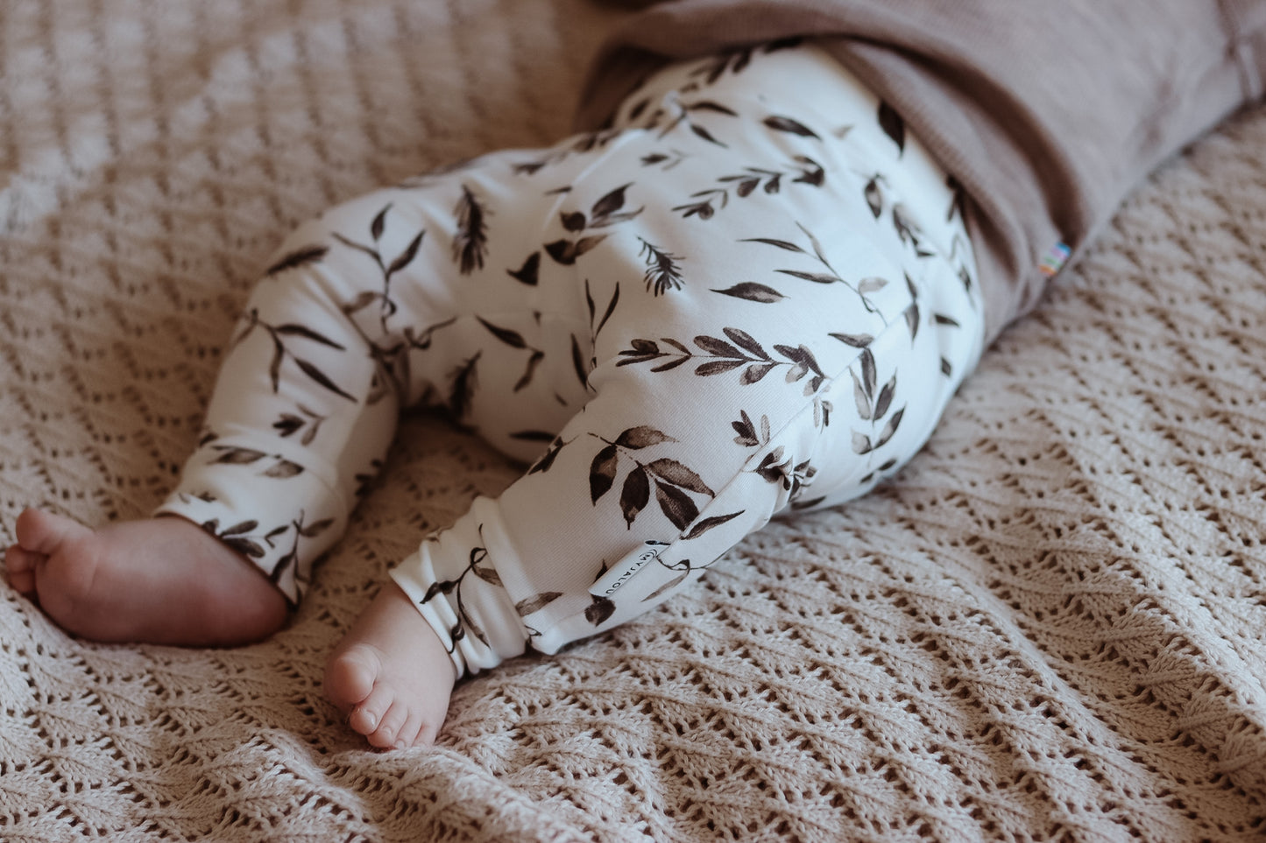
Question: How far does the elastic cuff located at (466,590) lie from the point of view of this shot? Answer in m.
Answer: Approximately 0.551 m

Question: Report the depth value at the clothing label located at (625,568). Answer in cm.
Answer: Approximately 54.1 cm

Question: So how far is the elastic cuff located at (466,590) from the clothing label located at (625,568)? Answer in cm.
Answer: Approximately 6.0 cm

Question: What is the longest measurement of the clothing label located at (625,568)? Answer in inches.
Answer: Approximately 1.3 in

